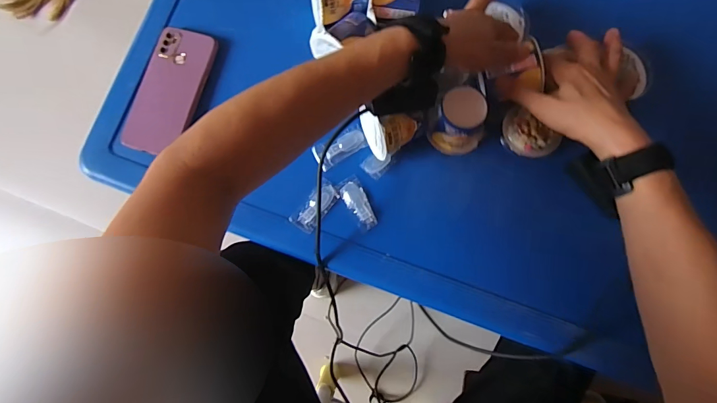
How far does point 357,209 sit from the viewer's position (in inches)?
17.31

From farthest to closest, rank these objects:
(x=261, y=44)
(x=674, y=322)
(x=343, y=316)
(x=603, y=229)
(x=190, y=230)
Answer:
(x=343, y=316) → (x=261, y=44) → (x=603, y=229) → (x=674, y=322) → (x=190, y=230)

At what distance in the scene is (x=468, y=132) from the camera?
0.40 m

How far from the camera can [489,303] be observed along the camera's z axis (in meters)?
0.42

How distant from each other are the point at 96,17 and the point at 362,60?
48.70 inches

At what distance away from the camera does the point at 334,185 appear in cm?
44.7

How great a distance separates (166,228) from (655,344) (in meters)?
0.40

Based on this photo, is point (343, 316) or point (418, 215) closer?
point (418, 215)

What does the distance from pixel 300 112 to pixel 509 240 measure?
0.924 ft

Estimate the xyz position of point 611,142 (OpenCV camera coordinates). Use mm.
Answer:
(221, -52, 325)

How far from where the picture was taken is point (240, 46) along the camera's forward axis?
21.01 inches

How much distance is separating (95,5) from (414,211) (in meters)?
1.25

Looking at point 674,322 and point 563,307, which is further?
point 563,307

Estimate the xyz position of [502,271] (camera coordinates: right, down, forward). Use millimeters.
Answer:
(164, 80, 423)

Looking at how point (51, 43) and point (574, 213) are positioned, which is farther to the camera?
point (51, 43)

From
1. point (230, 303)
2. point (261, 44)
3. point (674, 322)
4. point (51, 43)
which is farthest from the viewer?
point (51, 43)

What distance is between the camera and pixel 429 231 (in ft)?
1.43

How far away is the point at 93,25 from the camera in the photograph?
3.694 feet

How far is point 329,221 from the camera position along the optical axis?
1.455 ft

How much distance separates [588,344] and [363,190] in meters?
0.30

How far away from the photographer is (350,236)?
0.44m

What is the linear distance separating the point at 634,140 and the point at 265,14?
18.94 inches

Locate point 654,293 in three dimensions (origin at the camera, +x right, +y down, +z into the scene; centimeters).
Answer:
(24.7, 7.7, 31.0)
